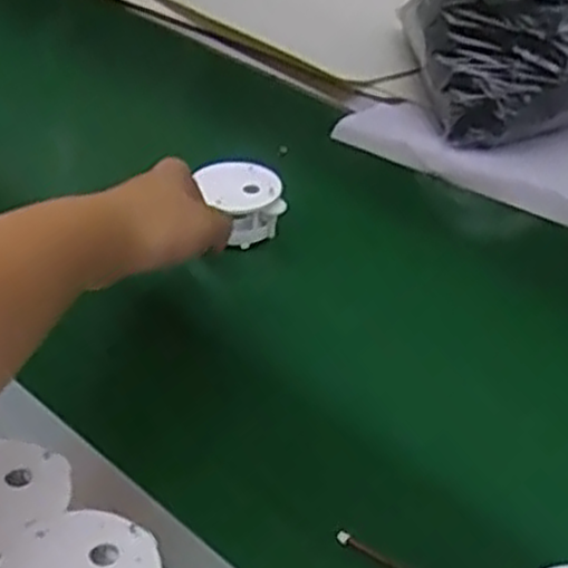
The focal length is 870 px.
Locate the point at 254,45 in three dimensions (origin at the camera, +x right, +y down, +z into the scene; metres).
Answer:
(-0.027, -0.228, 0.852)

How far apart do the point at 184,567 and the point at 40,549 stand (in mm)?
69

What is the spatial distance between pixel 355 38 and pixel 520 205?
0.702 m

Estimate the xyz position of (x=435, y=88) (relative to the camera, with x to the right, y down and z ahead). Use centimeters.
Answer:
(12.9, -16.5, 74.6)

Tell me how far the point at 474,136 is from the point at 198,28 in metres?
0.313

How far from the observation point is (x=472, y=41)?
733 millimetres

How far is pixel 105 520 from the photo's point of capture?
37.4cm

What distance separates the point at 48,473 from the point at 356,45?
3.358 ft

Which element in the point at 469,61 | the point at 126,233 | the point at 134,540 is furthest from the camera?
the point at 469,61

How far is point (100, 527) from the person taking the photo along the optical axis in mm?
371

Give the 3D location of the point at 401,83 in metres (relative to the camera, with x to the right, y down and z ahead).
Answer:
(0.109, -0.185, 0.816)

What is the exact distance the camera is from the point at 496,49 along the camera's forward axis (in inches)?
28.29

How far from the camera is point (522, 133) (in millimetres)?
728

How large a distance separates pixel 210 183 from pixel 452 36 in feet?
0.878

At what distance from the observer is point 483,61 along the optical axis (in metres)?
0.720

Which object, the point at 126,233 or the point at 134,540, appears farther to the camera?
the point at 126,233

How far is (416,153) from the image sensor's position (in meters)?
0.706

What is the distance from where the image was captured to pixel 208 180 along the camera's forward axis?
0.620m

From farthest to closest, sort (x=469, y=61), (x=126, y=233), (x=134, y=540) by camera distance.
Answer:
(x=469, y=61), (x=126, y=233), (x=134, y=540)

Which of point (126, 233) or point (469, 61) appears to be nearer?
point (126, 233)

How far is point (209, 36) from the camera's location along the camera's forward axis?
86.2 cm

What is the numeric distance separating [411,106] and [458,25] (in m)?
0.081
